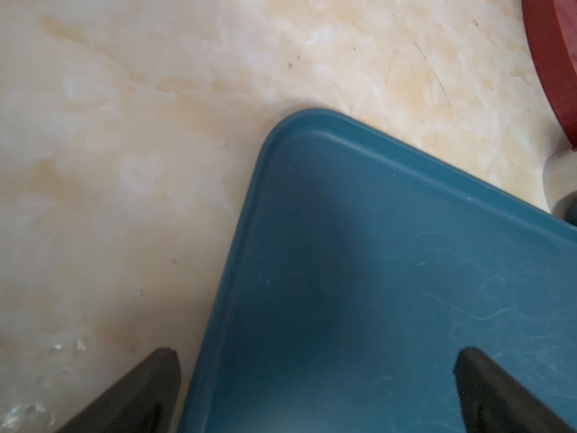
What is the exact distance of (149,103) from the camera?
12.6 centimetres

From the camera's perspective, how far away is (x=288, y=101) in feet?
0.48

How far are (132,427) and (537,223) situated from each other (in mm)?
240

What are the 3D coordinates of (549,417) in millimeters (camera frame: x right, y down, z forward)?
(58, 41, 62)

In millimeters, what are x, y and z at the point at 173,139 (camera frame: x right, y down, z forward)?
(-48, -31, 127)

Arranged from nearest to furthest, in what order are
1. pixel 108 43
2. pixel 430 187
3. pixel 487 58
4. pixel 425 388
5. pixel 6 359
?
pixel 6 359 → pixel 108 43 → pixel 425 388 → pixel 430 187 → pixel 487 58

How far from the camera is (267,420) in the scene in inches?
4.78

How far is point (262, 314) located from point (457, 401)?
0.11 meters

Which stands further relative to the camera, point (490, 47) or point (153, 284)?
point (490, 47)

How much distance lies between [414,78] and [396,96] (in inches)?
0.86

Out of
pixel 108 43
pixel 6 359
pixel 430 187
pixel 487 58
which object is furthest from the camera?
pixel 487 58

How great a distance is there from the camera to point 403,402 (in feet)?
0.46

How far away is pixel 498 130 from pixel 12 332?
0.908 feet

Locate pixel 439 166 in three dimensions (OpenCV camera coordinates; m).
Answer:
(0.088, -0.027, 0.161)

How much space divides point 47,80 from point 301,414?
0.16 meters

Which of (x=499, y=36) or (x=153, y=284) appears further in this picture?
(x=499, y=36)

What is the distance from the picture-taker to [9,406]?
0.333ft

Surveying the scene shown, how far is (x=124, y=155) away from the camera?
121 millimetres

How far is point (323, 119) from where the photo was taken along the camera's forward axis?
0.14 m

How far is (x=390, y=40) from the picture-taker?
0.580 feet

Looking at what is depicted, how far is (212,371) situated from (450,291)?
0.414ft

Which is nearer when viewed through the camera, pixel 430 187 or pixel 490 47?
pixel 430 187

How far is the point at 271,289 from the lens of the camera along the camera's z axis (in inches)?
5.10
